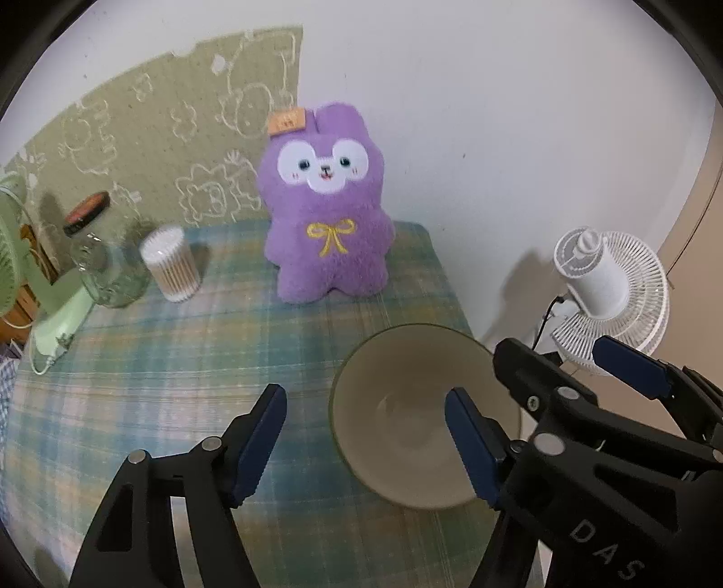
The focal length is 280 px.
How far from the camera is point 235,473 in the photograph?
64mm

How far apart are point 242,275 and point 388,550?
314 mm

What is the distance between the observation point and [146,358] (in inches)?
8.85

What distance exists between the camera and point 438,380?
0.195 meters

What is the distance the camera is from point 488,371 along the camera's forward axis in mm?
179

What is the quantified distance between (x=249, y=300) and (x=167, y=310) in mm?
107

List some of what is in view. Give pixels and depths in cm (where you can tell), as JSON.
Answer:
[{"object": "purple plush bunny", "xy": [326, 217], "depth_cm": 23.9}, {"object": "green fan", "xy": [27, 272]}, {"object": "glass jar", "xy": [104, 262]}, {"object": "cream bowl", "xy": [406, 407], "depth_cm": 19.7}, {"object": "cotton-swab cup", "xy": [169, 262], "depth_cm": 23.2}]

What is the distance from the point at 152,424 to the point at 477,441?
0.262 meters

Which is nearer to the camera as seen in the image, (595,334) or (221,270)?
(221,270)

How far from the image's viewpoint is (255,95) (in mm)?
224

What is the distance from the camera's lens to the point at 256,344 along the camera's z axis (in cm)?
25.0

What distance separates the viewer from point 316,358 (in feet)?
0.813

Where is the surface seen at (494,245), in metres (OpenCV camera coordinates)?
(0.246, -0.132, 0.475)

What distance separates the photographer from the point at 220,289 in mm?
289

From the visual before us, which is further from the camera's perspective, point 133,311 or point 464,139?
point 464,139

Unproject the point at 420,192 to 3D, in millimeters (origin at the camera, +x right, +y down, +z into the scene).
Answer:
(81, -179, 371)

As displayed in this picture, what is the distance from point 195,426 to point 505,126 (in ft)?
1.671
